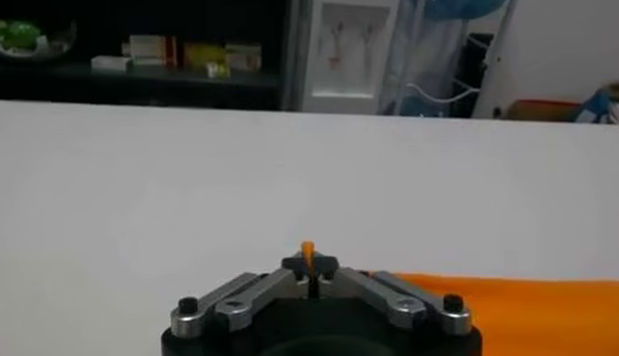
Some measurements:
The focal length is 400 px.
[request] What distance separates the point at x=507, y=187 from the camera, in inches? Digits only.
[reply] 14.9
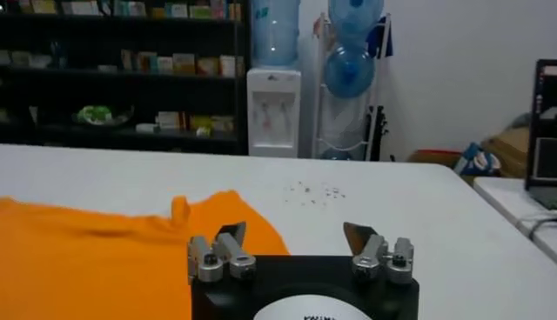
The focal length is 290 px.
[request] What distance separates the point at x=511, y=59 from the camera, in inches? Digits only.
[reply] 69.3
